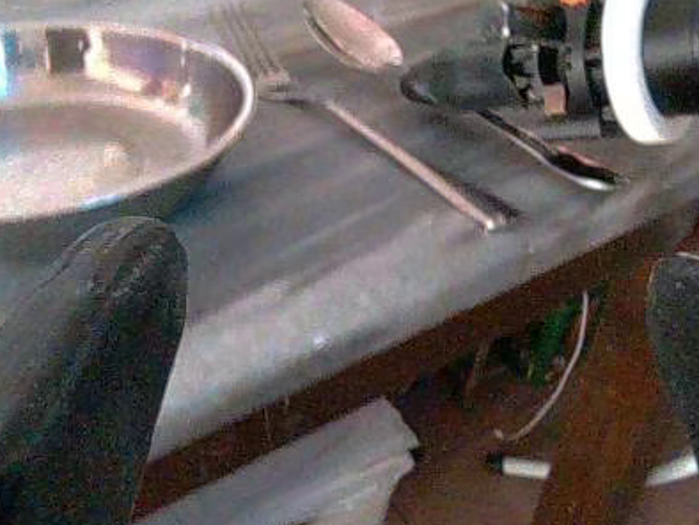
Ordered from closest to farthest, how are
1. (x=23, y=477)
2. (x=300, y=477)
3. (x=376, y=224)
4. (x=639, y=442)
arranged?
1. (x=23, y=477)
2. (x=376, y=224)
3. (x=639, y=442)
4. (x=300, y=477)

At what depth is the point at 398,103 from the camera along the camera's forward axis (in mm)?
338

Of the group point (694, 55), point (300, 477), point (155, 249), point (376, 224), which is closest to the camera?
point (155, 249)

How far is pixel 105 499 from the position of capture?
3.00 inches

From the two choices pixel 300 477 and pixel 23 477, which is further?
pixel 300 477

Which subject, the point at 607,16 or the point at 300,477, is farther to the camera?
the point at 300,477

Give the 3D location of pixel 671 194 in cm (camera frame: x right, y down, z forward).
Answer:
(13.4, -2.8, 29.3)

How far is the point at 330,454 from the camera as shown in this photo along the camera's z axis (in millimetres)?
755

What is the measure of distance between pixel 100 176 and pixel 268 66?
0.419ft

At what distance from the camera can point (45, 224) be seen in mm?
204

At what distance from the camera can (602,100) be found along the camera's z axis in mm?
251

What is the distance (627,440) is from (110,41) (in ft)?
1.623

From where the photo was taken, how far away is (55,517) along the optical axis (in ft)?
0.215

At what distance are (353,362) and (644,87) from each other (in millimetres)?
131

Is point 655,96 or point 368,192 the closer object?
point 655,96

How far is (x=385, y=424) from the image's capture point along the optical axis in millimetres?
794

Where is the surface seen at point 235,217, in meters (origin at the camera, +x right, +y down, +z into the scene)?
(-0.041, -0.016, 0.258)

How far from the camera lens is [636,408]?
0.564 metres

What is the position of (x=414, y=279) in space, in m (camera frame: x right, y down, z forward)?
(0.021, 0.005, 0.237)

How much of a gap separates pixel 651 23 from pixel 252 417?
0.175m

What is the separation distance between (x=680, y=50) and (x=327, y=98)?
0.167 m

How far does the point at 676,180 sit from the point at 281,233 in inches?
6.65

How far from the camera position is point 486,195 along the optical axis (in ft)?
0.904
